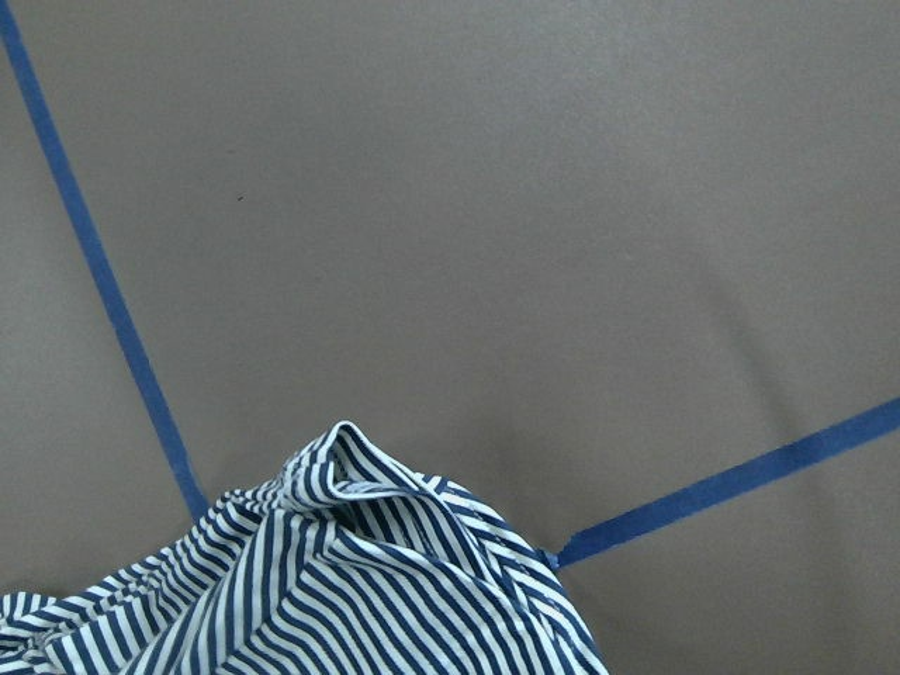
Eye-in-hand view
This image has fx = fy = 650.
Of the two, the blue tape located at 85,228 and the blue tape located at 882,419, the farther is the blue tape located at 85,228.
